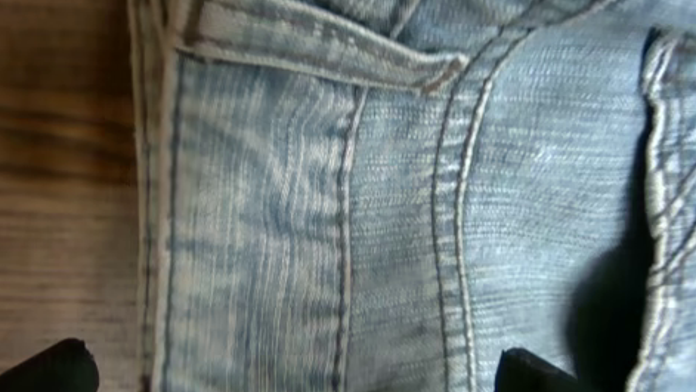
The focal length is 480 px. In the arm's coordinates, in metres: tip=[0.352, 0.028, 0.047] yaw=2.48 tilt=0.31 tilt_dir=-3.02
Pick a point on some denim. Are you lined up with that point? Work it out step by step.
Denim: pixel (439, 99)
Going straight down, the gripper lands at: (287, 359)
Error right in the image ≈ 0.034 m
Error up in the image ≈ 0.052 m
Image right, in the arm's axes = (cos(yaw), sin(yaw)) = (cos(2.48), sin(2.48)) = (-0.789, 0.614)
Image up, in the arm's axes = (-sin(yaw), cos(yaw)) = (-0.614, -0.789)
Move = error right × image right + error up × image up = 0.034 × (-0.789, 0.614) + 0.052 × (-0.614, -0.789) = (-0.059, -0.020) m
Goal = tip + move = (0.352, 0.028) + (-0.059, -0.020) = (0.293, 0.008) m
Distance to move = √((-0.059)² + (-0.020)²) = 0.062 m
Lined up (within 0.02 m)? 0.062 ≥ 0.02, so no
